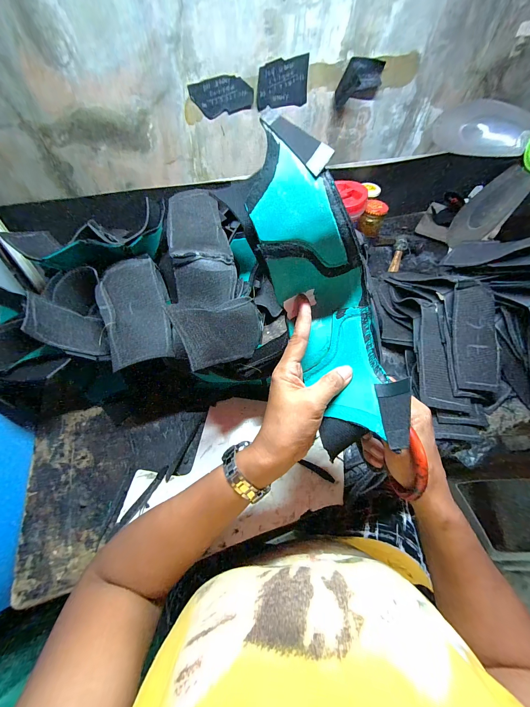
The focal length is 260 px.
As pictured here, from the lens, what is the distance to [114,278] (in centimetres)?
40.5

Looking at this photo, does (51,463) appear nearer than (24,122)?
Yes

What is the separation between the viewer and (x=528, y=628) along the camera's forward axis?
0.780 feet

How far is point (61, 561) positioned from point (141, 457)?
0.14 meters

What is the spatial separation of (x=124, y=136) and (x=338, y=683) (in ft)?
2.58

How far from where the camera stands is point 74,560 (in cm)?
33.4

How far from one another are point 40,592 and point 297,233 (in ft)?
1.66

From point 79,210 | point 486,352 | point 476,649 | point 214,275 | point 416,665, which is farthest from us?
point 79,210

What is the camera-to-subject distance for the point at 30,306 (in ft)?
1.12

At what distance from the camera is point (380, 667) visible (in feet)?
0.56

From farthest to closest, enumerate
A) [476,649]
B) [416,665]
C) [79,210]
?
1. [79,210]
2. [476,649]
3. [416,665]

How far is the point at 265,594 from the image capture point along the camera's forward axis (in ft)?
0.73

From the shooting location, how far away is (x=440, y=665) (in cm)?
16.8

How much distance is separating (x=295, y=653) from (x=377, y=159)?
90.9 centimetres

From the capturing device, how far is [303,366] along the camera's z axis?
0.27m

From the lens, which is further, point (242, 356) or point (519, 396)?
point (519, 396)

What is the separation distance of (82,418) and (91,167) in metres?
0.50

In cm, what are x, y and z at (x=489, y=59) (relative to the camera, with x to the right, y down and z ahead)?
(48.6, -63.6, 55.9)

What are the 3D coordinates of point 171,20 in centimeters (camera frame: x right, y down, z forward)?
(-14.7, -52.7, 40.8)

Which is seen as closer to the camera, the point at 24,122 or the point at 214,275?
the point at 214,275

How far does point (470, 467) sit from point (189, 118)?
131.8 centimetres

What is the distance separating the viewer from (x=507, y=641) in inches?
9.10

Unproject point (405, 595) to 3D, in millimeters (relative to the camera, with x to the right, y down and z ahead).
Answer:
(115, 198, 211)
